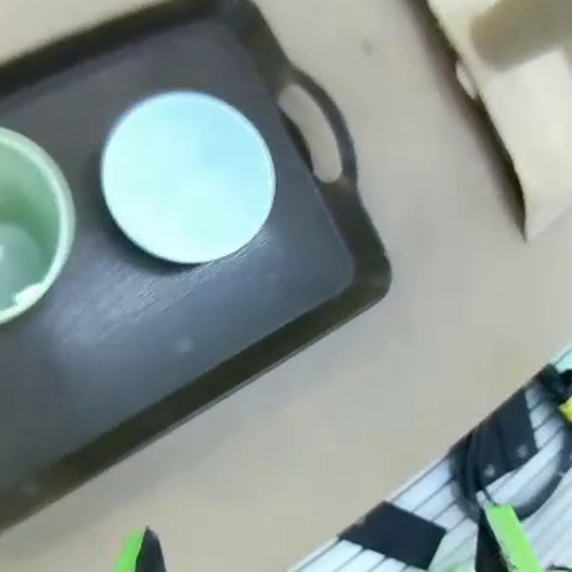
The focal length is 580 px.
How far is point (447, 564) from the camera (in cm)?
68.8
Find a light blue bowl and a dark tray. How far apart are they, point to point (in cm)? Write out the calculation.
Light blue bowl: pixel (186, 167), depth ≈ 36.6 cm
Dark tray: pixel (16, 410), depth ≈ 37.0 cm
Difference across the image ≈ 20.1 cm
Depth difference = 37.0 - 36.6 = 0.4 cm
Straight-line distance = sqrt(difference across the image^2 + depth difference^2) = sqrt(20.1^2 + 0.4^2) = 20.1 cm
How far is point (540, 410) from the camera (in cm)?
74.6
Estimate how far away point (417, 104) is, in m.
0.505
